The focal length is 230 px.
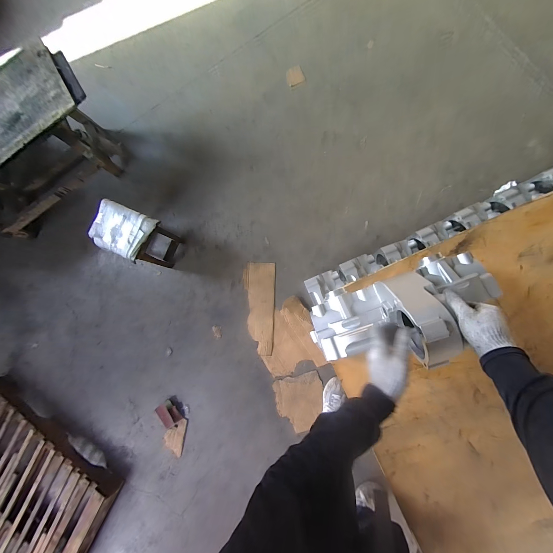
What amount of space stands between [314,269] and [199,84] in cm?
136.2

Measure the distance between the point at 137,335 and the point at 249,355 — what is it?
0.683 metres

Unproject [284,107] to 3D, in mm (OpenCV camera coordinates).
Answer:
(50, -994, 1385)

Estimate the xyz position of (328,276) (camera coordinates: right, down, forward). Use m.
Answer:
(0.227, 0.001, 1.014)

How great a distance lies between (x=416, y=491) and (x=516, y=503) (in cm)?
23.5

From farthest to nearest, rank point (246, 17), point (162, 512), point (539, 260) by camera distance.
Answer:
point (246, 17) > point (162, 512) > point (539, 260)

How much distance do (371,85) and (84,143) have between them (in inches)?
62.12

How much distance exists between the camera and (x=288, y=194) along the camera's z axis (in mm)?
1357

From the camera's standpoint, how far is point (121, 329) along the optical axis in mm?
1428

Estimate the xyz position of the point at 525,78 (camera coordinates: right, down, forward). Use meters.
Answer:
(1.270, -1.011, 1.200)

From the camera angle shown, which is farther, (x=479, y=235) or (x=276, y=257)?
(x=276, y=257)

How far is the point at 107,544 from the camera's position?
131.2 centimetres

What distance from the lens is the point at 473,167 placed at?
120.2 centimetres

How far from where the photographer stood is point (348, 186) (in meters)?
1.301

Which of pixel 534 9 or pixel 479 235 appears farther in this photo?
pixel 534 9

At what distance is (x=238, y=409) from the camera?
129.2 cm

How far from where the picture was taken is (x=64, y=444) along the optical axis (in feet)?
4.547

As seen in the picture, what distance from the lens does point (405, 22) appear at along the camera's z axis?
130.8 centimetres

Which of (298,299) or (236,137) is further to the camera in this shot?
(236,137)

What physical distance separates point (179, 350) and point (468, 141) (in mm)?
1941

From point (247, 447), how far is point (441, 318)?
1.254 m

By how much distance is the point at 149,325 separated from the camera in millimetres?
1400

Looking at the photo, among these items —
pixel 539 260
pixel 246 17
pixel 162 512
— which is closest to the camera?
pixel 539 260
